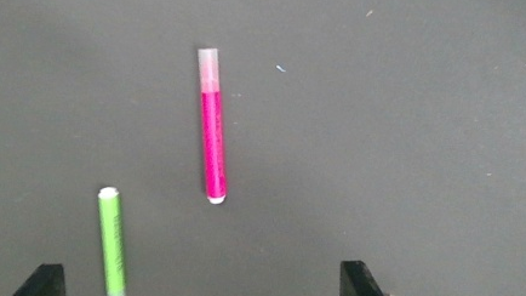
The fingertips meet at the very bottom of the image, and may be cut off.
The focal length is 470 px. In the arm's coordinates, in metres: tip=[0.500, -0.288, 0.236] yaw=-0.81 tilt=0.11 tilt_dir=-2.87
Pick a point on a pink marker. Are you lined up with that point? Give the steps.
Pink marker: pixel (212, 126)
Going straight down, the gripper lands at: (236, 136)
Error right in the image ≈ -0.019 m
Error up in the image ≈ 0.011 m
Image right, in the arm's axes = (cos(yaw), sin(yaw)) = (cos(-0.81), sin(-0.81)) = (0.689, -0.724)
Image up, in the arm's axes = (-sin(yaw), cos(yaw)) = (0.724, 0.689)
Move = error right × image right + error up × image up = -0.019 × (0.689, -0.724) + 0.011 × (0.724, 0.689) = (-0.005, 0.021) m
New position = tip + move = (0.500, -0.288) + (-0.005, 0.021) = (0.495, -0.267) m
Distance to move = √((-0.005)² + 0.021²) = 0.022 m
Lined up (within 0.02 m)? 0.022 ≥ 0.02, so no
